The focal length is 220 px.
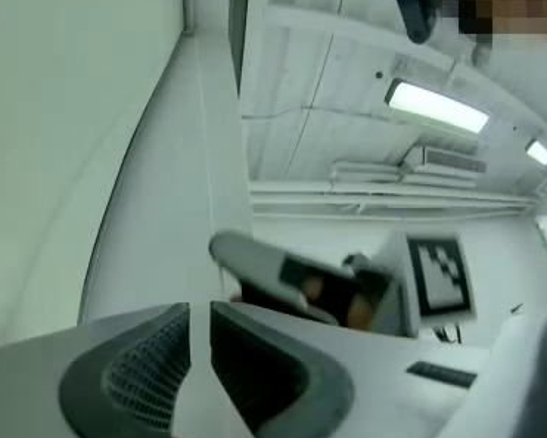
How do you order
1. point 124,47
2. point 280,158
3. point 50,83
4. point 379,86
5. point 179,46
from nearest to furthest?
point 50,83
point 124,47
point 179,46
point 379,86
point 280,158

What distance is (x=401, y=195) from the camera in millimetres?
2405

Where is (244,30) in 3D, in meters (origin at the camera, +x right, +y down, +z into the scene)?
(-0.102, -1.057, 1.003)

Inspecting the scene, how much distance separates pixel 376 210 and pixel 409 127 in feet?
3.227

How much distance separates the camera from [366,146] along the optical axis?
7.060 ft

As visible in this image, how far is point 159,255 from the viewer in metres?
0.276

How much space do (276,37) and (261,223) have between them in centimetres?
165.0

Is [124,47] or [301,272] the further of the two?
[124,47]

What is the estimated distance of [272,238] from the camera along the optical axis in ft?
7.458

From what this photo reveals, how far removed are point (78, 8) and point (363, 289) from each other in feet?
1.207

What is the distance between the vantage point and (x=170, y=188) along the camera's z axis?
0.335m

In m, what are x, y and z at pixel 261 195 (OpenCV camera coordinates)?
(-0.102, -0.212, 2.020)

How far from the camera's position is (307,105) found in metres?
1.672

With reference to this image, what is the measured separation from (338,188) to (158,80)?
5.906 feet

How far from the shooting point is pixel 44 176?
0.419ft

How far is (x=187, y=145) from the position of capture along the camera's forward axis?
0.395 meters

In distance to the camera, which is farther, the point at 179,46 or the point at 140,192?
the point at 179,46

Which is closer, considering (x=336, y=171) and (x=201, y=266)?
(x=201, y=266)

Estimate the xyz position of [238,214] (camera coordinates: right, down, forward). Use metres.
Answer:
(-0.054, -0.006, 0.341)

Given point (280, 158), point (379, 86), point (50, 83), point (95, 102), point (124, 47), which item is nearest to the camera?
point (50, 83)

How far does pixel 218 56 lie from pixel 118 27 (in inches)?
21.46

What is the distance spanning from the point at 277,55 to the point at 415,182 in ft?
6.419

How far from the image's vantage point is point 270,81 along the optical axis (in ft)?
4.745
